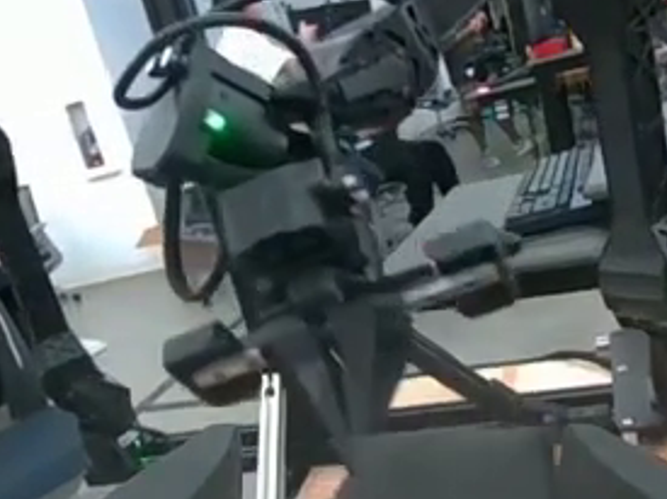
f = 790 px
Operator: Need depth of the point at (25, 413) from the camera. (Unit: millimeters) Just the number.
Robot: 2569
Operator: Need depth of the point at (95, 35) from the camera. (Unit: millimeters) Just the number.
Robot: 5422
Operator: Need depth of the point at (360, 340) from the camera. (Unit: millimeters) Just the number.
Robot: 378
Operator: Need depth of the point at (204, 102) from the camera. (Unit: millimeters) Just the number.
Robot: 398
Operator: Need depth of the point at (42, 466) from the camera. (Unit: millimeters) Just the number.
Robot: 2224
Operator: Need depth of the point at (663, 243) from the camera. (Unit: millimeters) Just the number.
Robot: 616
